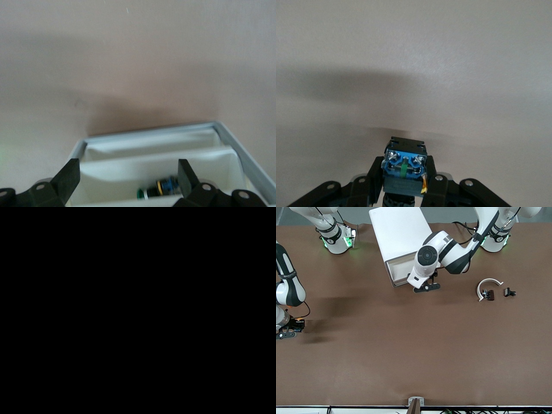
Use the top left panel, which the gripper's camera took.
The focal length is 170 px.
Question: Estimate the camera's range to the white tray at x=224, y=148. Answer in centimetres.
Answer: 25.8

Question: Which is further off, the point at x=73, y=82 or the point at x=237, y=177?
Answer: point at x=73, y=82

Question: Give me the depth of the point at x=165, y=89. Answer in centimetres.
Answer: 29.9

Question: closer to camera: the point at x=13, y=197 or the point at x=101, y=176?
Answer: point at x=13, y=197

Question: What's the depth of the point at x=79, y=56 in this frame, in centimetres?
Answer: 27.7

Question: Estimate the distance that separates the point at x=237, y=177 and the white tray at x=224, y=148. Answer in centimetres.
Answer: 4.5

